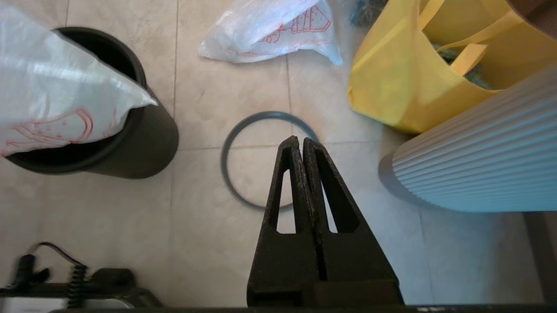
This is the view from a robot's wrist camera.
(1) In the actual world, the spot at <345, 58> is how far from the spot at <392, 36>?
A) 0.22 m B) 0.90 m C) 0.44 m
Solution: A
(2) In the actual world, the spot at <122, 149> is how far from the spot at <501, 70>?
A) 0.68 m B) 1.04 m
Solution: A
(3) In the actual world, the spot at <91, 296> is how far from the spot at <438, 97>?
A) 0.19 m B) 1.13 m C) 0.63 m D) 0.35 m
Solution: C
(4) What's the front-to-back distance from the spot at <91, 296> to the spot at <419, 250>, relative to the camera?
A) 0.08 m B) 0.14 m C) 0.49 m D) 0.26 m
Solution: D
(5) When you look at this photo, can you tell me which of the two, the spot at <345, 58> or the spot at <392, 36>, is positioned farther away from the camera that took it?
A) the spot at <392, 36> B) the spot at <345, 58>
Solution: B
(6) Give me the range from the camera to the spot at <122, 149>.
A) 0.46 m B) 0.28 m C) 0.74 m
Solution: A
